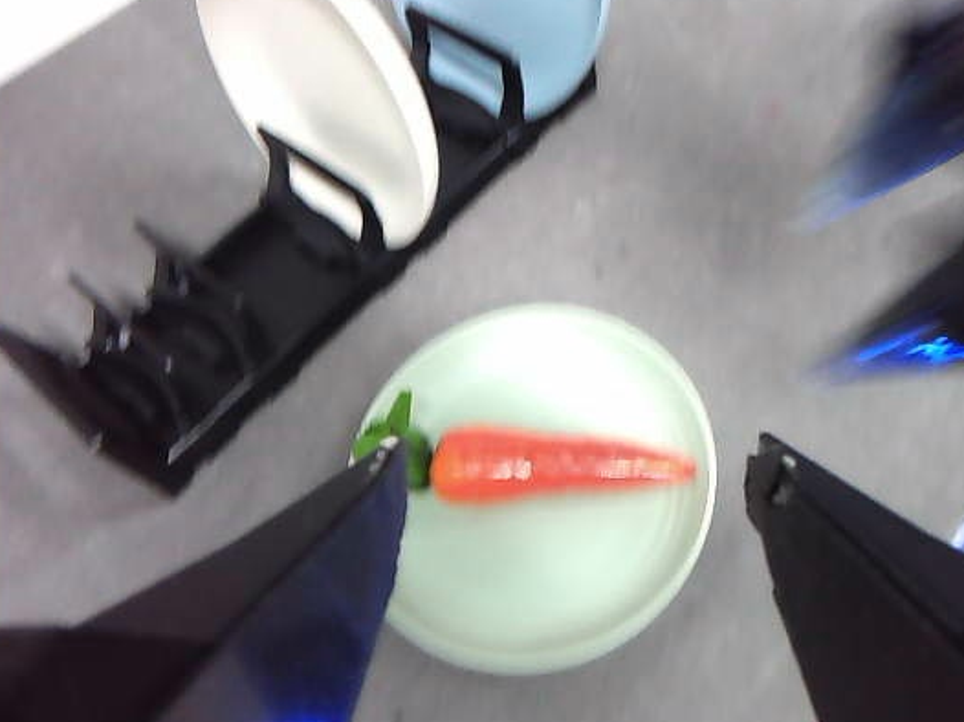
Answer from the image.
1. After a horizontal flip of this photo, the gripper would be on which side of the carrot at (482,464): right or left?
left
2. In the camera image, if the gripper moves a little to the left, is it moving toward or away from the carrot?
toward
